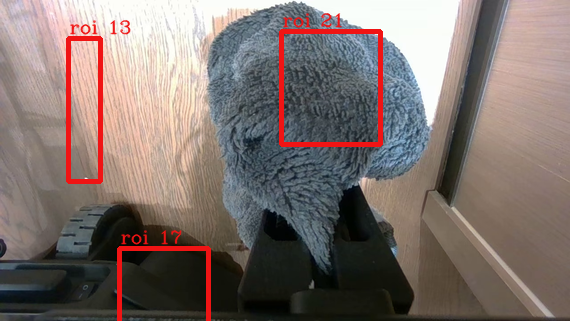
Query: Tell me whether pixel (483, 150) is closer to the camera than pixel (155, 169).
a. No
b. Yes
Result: b.
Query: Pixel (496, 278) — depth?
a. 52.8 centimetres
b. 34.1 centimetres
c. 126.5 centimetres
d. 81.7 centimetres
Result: b.
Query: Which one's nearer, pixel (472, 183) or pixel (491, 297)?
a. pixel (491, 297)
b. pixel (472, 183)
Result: a.
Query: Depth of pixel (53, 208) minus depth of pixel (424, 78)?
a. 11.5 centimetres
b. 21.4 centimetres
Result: a.
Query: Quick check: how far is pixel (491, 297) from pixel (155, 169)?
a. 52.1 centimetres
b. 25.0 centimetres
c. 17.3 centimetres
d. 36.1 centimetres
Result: a.
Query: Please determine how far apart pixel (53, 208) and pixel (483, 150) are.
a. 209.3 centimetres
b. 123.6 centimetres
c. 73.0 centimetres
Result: c.
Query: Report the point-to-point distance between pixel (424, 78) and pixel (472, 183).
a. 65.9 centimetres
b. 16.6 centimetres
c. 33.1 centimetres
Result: b.
